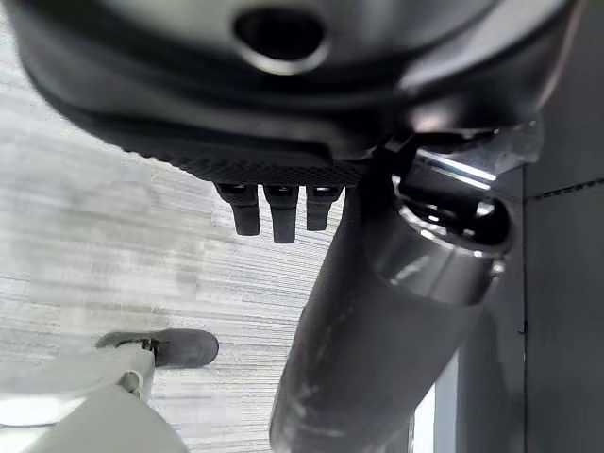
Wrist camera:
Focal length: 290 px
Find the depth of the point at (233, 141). 6.1 cm.
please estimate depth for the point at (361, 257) 6.6 cm.
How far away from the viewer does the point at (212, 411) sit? 53.4 cm.
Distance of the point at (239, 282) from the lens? 57.1 cm.
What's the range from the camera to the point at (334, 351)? 7.5 cm.
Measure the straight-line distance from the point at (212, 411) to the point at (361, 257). 60.2 cm.
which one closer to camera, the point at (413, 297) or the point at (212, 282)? The point at (413, 297).
